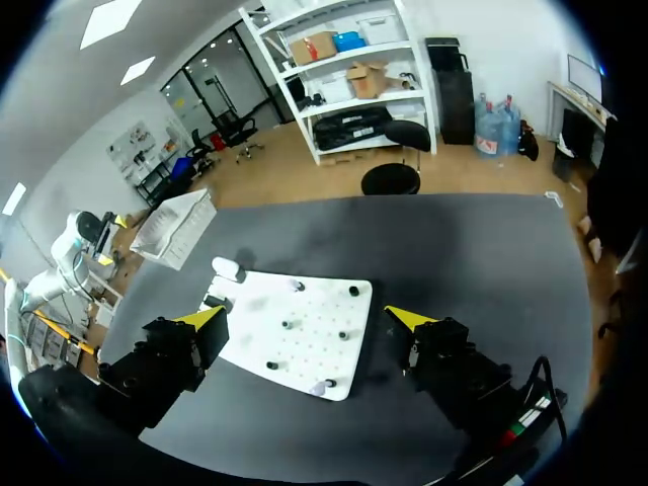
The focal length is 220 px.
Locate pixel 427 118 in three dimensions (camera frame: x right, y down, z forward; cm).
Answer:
(95.6, -96.8, 139.3)

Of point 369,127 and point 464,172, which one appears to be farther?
point 369,127

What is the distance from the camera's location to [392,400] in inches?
6.67

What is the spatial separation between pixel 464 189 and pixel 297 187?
4.729 ft

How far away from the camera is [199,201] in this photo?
1.757ft

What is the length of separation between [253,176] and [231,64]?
8.850 ft

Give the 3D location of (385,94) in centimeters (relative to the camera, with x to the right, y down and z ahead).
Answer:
(58.2, -112.5, 136.6)

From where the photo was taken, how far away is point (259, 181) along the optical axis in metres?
2.368

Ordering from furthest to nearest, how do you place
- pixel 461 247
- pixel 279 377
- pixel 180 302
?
pixel 180 302 → pixel 461 247 → pixel 279 377

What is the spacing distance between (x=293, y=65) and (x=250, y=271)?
73.76 inches

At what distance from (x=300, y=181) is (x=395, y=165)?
3.622 feet

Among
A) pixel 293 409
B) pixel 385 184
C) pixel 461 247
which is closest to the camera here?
pixel 293 409

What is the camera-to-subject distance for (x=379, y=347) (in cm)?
21.8

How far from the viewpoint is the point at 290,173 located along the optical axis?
2.217 m

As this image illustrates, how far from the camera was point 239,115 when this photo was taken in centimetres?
375.5

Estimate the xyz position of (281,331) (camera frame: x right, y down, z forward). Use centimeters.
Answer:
(-4.1, 13.1, 27.1)

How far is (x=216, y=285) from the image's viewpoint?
37.9 cm

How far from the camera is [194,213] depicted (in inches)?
20.61

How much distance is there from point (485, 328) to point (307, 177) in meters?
1.995

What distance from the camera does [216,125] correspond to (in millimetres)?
3001

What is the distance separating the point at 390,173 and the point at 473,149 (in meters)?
1.204

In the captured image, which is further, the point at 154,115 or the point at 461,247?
the point at 154,115

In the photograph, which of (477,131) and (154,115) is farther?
(154,115)
